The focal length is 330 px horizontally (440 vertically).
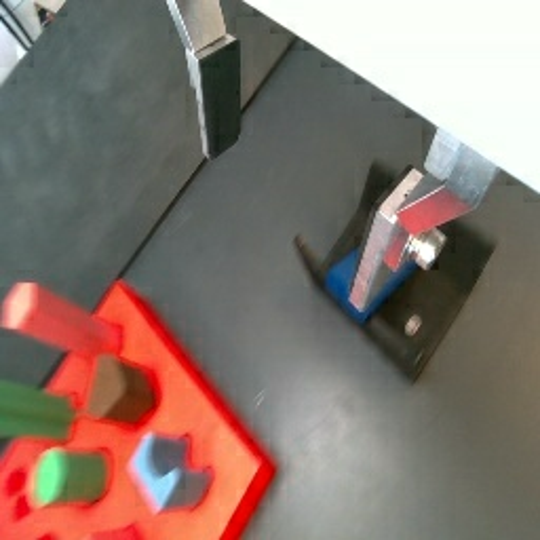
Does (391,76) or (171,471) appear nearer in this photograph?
(391,76)

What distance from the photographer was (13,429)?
0.934 ft

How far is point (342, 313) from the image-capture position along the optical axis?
317 mm

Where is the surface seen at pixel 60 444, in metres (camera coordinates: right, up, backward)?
(-0.210, -0.133, -0.337)

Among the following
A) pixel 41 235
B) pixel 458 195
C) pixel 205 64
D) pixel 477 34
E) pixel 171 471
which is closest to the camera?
pixel 477 34

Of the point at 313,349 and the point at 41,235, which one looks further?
the point at 41,235

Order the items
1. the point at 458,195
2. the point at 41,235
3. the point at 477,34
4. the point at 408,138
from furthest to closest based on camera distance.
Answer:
the point at 41,235 → the point at 408,138 → the point at 458,195 → the point at 477,34

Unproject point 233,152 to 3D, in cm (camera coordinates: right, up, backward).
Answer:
(-4.1, 12.0, -44.3)

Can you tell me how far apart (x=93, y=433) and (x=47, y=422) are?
0.137 feet

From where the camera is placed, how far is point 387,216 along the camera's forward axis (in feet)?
0.321

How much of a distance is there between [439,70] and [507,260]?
0.285 m

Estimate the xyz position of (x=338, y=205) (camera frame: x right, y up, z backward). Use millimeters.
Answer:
(82, 55, -364)

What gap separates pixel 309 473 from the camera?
294mm

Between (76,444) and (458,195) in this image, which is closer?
(458,195)

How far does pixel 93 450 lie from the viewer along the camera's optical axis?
310 mm

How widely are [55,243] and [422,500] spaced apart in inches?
17.66

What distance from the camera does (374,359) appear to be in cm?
30.4

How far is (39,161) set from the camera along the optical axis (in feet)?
1.302

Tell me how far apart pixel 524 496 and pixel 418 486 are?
0.070m

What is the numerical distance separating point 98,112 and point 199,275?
0.198m

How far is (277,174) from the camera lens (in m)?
0.406

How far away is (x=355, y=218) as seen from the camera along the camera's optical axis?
34.4 centimetres

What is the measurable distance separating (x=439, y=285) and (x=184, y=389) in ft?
0.795
